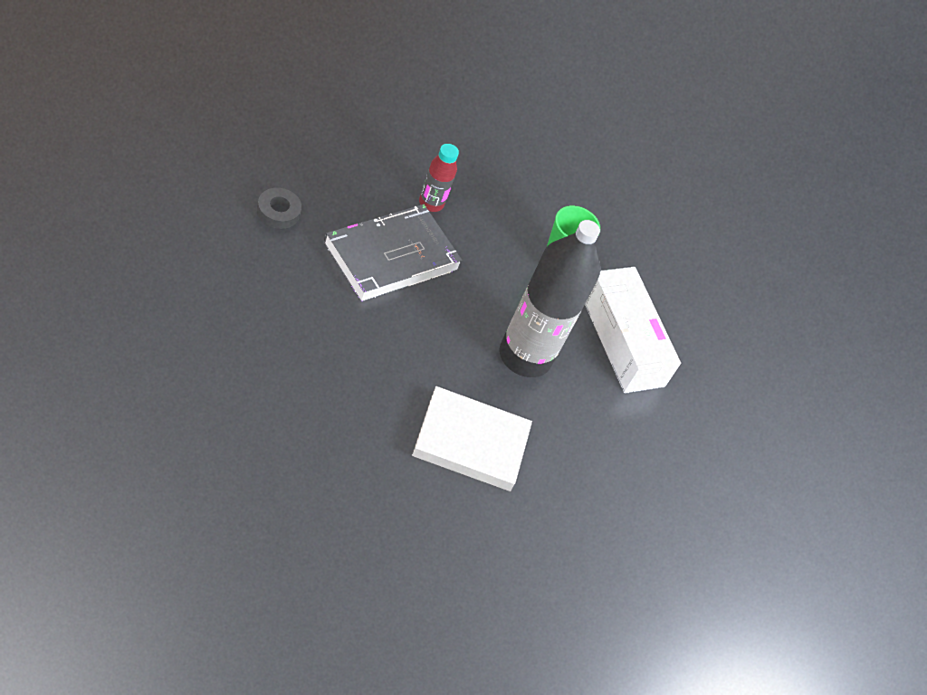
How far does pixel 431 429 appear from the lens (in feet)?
6.453

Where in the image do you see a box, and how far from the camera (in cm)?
(631,330), 211.2 cm

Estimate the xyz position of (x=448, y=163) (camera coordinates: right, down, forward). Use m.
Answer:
(-0.024, -0.296, 2.163)

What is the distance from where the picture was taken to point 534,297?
6.457 ft

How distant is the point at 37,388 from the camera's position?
1.872 meters

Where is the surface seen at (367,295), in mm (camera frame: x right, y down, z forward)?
(-150, -81, 2095)

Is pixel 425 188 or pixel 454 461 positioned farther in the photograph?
pixel 425 188

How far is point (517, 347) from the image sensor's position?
6.737ft

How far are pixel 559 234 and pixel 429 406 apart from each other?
0.368m

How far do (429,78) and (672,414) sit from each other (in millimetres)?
769

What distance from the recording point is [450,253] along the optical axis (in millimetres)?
2169

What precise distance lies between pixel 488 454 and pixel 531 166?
24.56 inches

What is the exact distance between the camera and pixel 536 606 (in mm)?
1871

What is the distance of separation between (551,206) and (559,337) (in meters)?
0.378

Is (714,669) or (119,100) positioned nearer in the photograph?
(714,669)

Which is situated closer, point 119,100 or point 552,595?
point 552,595

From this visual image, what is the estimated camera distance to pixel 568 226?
7.236ft

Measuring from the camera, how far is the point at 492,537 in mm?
1917
